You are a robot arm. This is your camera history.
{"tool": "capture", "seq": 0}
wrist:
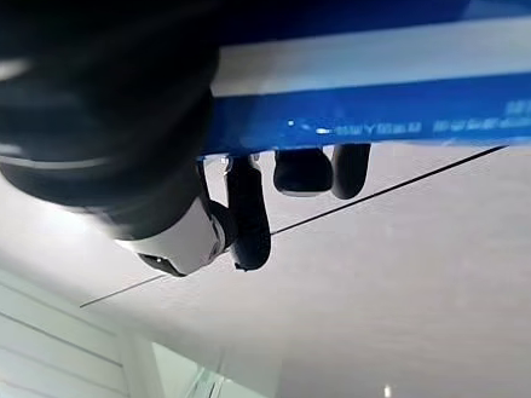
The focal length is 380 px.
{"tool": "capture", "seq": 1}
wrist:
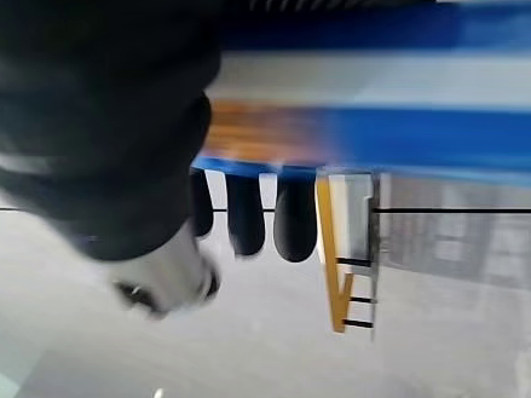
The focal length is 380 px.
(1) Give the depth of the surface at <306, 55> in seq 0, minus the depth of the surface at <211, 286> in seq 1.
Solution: -3.2 inches
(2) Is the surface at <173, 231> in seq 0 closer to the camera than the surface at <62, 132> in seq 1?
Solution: no
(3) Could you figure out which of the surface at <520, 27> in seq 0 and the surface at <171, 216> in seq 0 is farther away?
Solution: the surface at <171, 216> in seq 0
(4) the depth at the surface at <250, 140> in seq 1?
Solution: 4.3 inches
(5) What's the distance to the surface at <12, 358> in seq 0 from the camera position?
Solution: 80.9 inches
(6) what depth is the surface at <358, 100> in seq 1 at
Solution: 3.4 inches
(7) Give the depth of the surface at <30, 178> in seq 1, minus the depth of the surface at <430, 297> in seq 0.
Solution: -24.9 inches
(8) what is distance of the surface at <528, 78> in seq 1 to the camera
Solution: 3.0 inches
